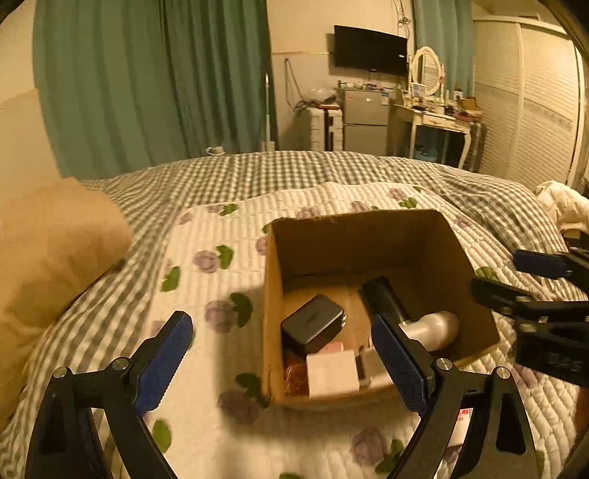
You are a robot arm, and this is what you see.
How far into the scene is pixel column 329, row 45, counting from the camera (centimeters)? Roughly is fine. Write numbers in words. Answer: One hundred sixty-six centimetres.
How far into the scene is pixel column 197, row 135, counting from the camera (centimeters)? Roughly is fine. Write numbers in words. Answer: Two hundred nine centimetres.
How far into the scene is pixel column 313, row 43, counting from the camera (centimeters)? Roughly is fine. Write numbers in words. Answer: One hundred sixty-four centimetres.
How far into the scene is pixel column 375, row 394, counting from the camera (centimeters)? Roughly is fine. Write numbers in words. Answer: Sixteen centimetres.
